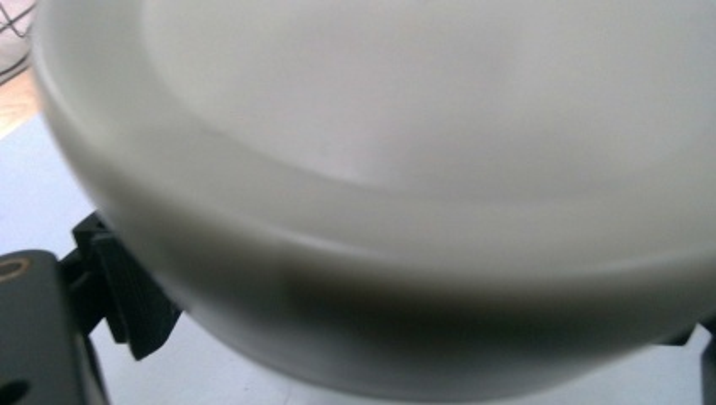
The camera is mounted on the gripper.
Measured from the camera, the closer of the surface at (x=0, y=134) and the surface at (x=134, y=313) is the surface at (x=134, y=313).
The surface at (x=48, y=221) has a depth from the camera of 24.4 centimeters.
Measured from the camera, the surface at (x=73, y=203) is 25.3 centimeters away.
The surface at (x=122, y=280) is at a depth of 7.2 centimeters.
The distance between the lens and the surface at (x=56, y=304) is 6.1 centimeters.
